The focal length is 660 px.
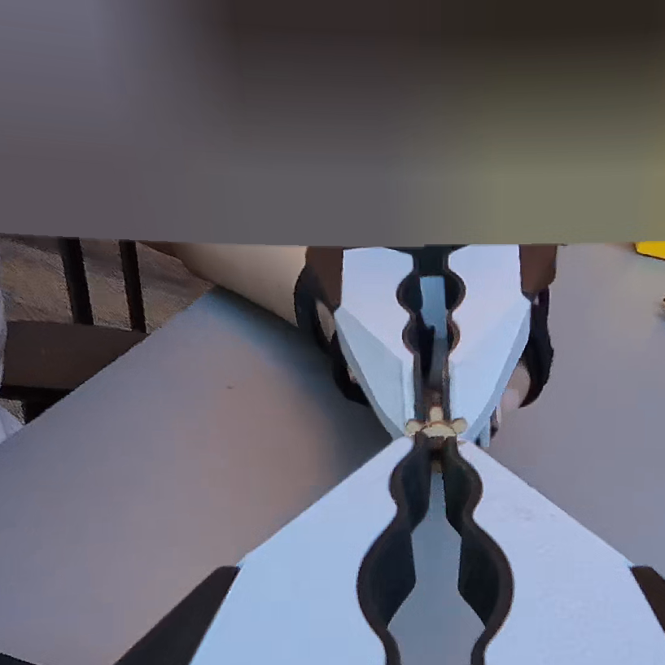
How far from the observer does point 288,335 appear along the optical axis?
42.0 cm

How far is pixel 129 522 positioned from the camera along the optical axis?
0.269 metres

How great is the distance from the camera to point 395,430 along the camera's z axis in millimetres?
179

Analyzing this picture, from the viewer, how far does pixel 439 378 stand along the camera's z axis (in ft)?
0.650

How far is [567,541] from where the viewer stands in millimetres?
91
